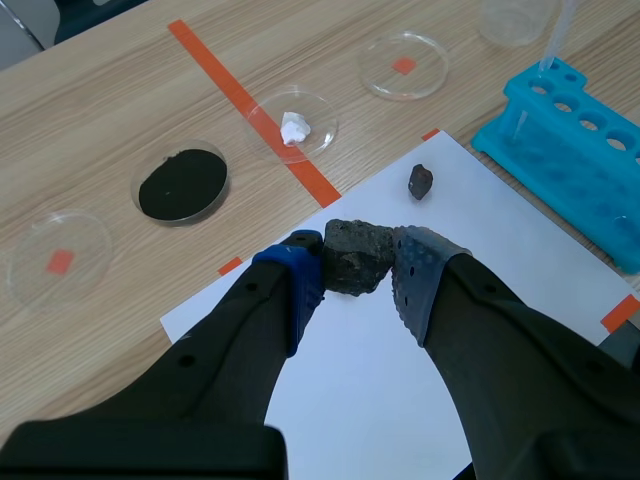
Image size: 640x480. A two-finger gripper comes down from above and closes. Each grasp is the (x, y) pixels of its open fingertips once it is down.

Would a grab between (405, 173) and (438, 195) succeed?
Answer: Yes

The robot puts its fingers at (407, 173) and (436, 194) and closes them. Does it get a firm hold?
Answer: Yes

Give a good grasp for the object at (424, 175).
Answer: [[395, 182], [442, 192]]

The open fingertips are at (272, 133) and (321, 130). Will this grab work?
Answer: Yes

